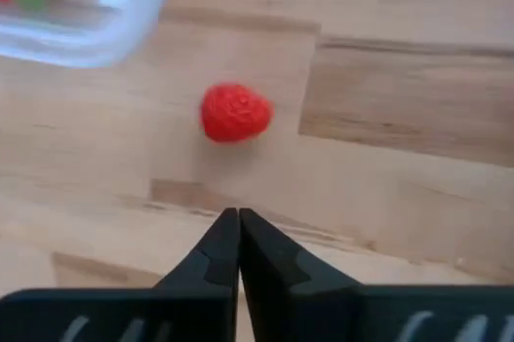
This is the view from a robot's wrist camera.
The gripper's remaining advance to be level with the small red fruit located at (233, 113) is 2.7 centimetres.
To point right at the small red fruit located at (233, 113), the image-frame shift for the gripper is up.
